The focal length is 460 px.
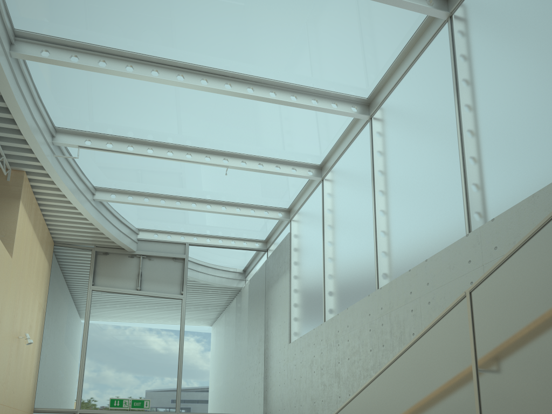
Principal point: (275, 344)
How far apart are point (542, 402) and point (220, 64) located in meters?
5.72

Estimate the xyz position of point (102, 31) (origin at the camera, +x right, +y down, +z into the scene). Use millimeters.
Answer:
(-1948, -3503, 5132)

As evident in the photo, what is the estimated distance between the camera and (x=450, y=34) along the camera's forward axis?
15.9 feet

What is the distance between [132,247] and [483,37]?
25.4ft

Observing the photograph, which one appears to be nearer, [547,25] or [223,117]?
[547,25]

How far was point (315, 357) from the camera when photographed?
25.3ft

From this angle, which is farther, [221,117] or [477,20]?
[221,117]

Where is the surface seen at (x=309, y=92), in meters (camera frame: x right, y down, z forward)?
(0.46, -3.40, 6.20)

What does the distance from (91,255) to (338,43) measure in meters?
6.71

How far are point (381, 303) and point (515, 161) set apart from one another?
2242mm

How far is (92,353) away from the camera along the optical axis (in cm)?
955

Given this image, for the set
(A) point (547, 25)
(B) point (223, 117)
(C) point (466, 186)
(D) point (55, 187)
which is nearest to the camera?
(A) point (547, 25)

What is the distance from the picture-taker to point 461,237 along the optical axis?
14.4 feet

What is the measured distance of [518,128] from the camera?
385 centimetres

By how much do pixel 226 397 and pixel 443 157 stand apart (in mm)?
6881

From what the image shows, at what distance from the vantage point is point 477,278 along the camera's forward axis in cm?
414

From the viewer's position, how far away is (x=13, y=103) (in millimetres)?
5430

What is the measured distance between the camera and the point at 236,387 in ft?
33.9

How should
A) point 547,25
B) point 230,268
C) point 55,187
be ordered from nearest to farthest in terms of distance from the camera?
point 547,25
point 55,187
point 230,268

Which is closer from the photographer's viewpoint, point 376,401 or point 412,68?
point 376,401

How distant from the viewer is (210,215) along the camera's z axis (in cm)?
978

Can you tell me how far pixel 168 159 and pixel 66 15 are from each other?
251 cm

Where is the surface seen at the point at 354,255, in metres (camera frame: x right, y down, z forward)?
(1.14, -1.29, 6.63)
